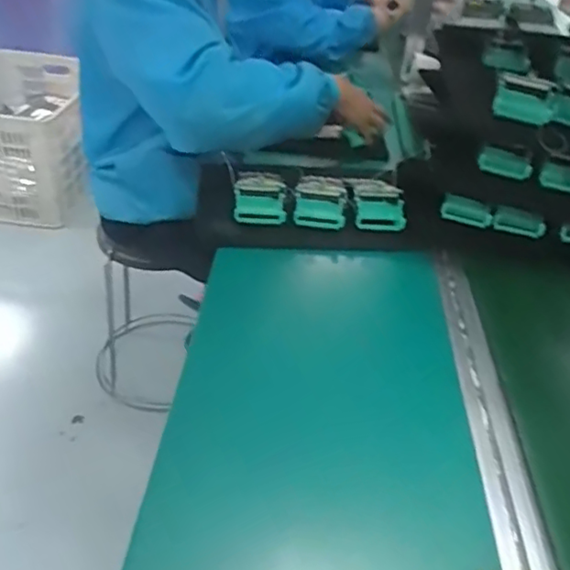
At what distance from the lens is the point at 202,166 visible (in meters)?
1.03

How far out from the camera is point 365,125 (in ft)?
3.71

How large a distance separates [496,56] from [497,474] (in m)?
0.81

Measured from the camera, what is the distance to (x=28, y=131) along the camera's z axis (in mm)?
2091

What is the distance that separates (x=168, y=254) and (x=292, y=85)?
1.611 ft

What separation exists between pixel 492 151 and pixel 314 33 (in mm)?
1038

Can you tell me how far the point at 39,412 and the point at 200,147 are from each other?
33.49 inches

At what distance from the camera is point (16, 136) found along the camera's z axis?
2139 mm

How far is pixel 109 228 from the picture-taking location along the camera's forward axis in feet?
4.34

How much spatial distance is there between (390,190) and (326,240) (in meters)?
0.13

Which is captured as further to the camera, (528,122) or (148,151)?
(148,151)

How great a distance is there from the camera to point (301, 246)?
2.957 ft

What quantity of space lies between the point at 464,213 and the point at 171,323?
1.21 metres

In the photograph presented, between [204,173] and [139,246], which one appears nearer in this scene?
[204,173]

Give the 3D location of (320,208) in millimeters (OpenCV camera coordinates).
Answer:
(52, -114, 898)

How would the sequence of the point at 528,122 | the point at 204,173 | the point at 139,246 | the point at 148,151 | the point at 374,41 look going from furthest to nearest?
the point at 374,41
the point at 139,246
the point at 148,151
the point at 204,173
the point at 528,122

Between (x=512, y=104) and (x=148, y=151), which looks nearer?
(x=512, y=104)

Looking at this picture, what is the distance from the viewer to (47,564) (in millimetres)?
1419

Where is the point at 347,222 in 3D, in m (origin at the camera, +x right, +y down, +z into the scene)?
(0.093, -0.093, 0.896)

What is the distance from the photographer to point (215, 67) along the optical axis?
874mm

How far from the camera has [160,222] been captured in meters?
1.22

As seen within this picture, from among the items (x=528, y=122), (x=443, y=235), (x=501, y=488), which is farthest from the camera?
(x=443, y=235)

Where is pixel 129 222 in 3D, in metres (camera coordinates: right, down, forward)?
(-0.328, -0.132, 1.277)
